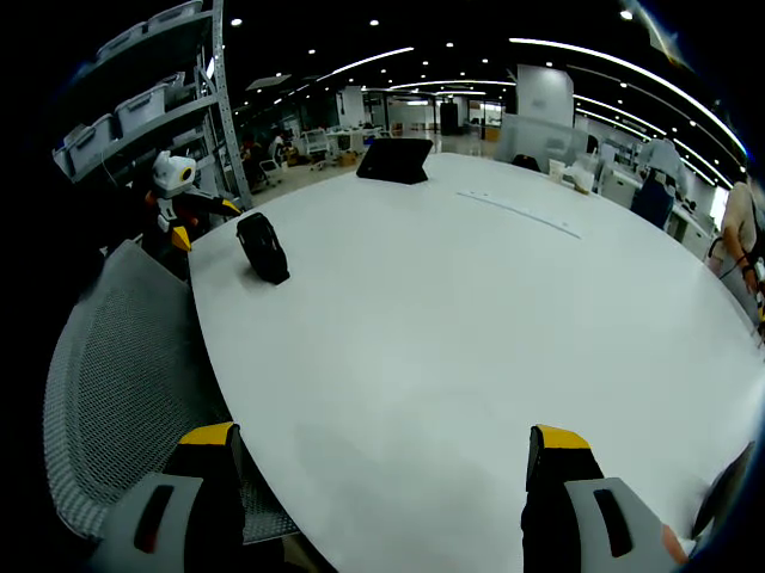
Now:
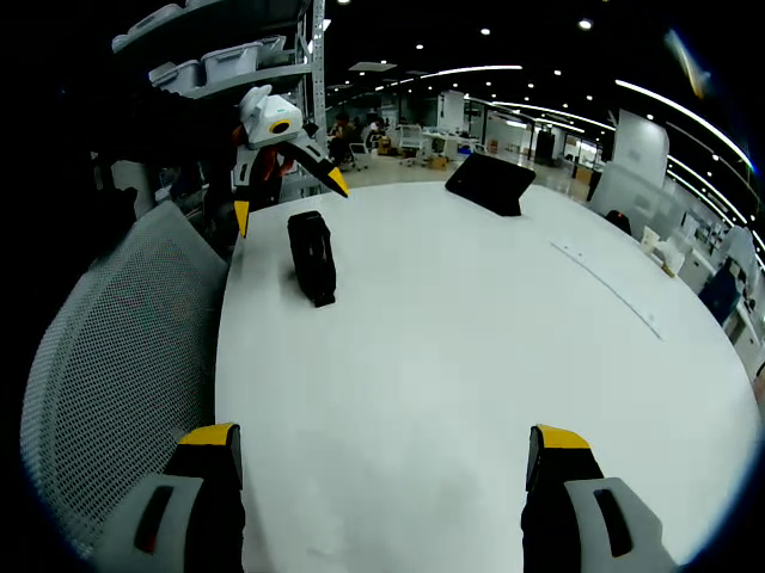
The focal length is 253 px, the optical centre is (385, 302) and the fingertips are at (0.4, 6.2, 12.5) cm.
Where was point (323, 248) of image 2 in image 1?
[271, 237]
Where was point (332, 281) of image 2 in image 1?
[284, 262]
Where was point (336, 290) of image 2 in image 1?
[288, 269]
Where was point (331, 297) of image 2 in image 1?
[286, 273]
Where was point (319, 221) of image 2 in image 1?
[263, 218]
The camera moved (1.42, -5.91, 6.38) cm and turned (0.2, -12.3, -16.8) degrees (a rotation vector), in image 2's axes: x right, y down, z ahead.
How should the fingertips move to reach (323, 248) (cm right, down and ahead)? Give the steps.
Match in image 1: (271, 237)
Lens distortion: too large to triangulate
Depth by eye ~ 27.2 cm
Right of the camera ~ -6.9 cm
Down from the camera ~ -6.0 cm
From the fingertips = (right, down, depth) - fingertips = (-6.9, -6.0, 27.2) - (0.4, 6.2, 12.5) = (-7.3, -12.2, 14.7) cm
Between the fingers? no
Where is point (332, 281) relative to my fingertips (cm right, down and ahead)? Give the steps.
Match in image 1: (284, 262)
Lens distortion: too large to triangulate
Depth by eye ~ 28.3 cm
Right of the camera = (x - centre x) * depth / focal length = (332 - 385) * 28.3 / 253 = -5.9 cm
Down from the camera = (y - centre y) * depth / focal length = (281 - 302) * 28.3 / 253 = -2.3 cm
From the fingertips = (right, down, depth) - fingertips = (-5.9, -2.3, 28.3) - (0.4, 6.2, 12.5) = (-6.3, -8.5, 15.8) cm
Between the fingers? no
